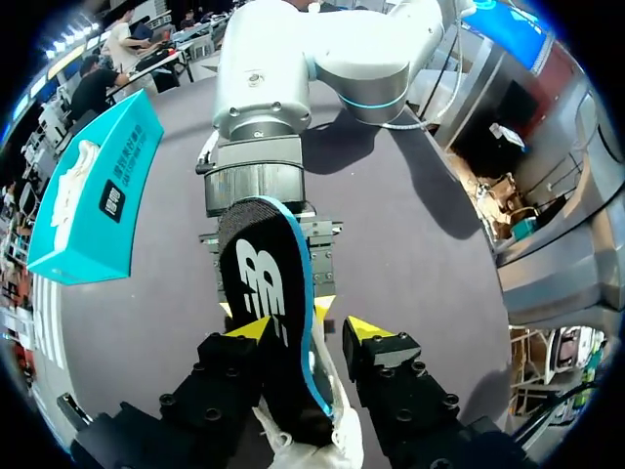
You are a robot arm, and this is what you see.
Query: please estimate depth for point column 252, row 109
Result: 5.4in.
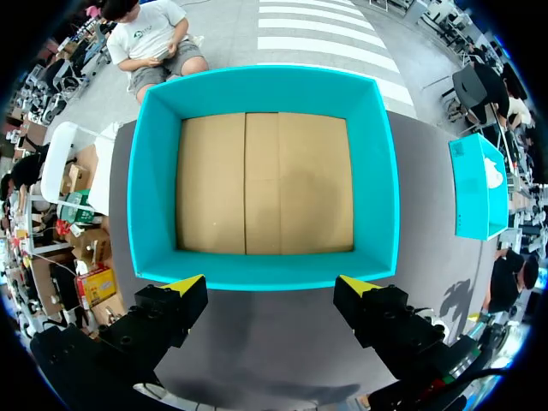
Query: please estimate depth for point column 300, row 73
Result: 8.2in.
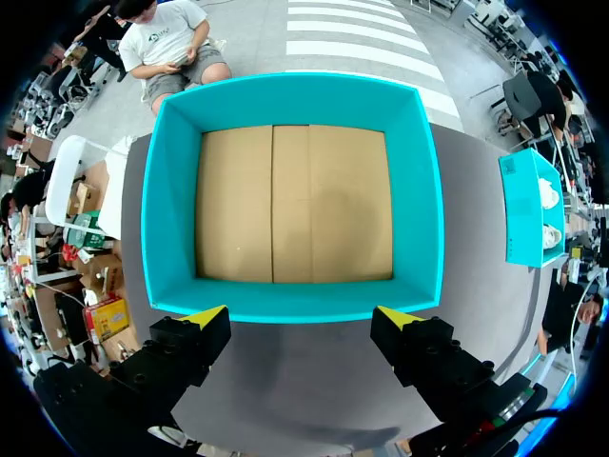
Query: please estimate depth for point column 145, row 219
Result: 7.8in.
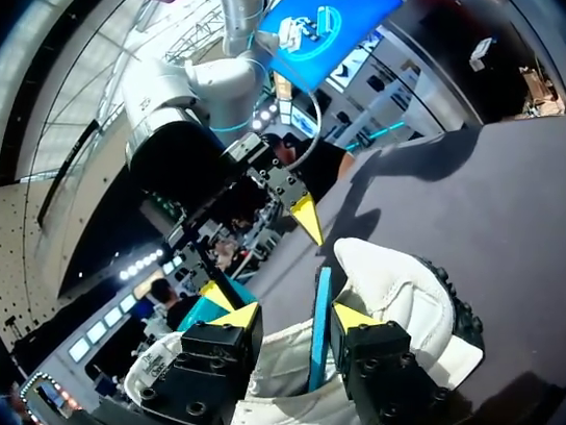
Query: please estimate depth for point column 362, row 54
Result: 107.3in.
